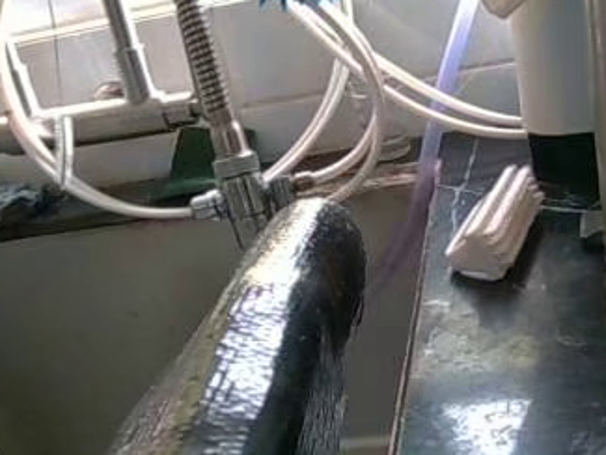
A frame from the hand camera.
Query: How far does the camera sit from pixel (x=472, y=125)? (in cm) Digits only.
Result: 43.7
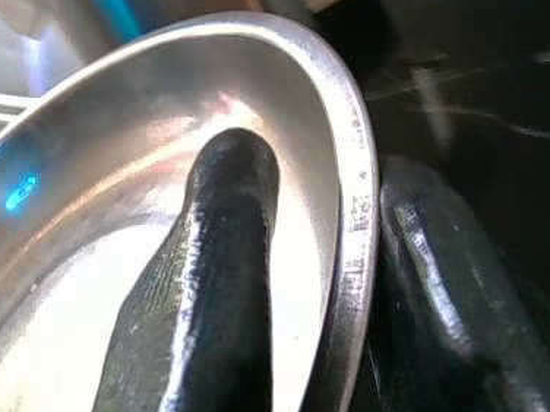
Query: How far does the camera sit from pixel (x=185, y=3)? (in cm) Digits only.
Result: 23.2
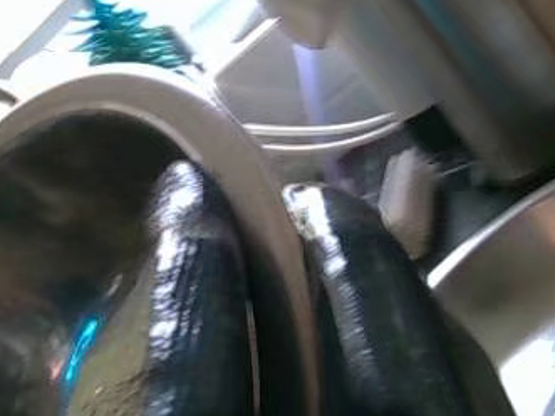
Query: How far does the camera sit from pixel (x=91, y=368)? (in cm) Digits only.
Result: 6.3
